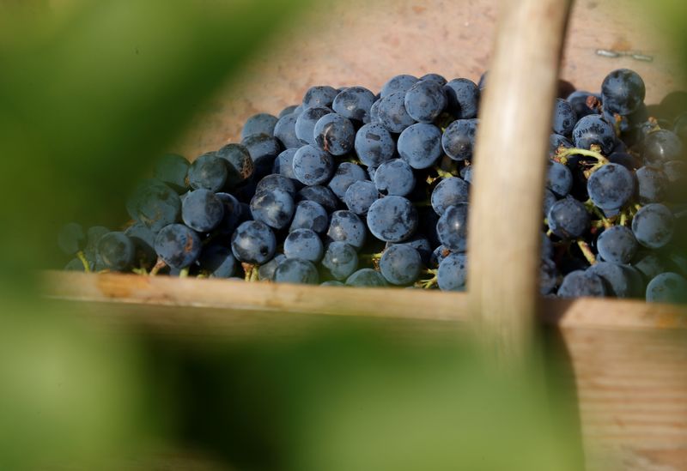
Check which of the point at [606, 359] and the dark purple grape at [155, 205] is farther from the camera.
That's the dark purple grape at [155, 205].
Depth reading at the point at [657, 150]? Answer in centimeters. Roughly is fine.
Somewhere near 31 cm.
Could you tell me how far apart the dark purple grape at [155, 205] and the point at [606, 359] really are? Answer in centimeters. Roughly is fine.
Roughly 15 cm.
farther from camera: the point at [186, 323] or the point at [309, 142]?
That would be the point at [309, 142].
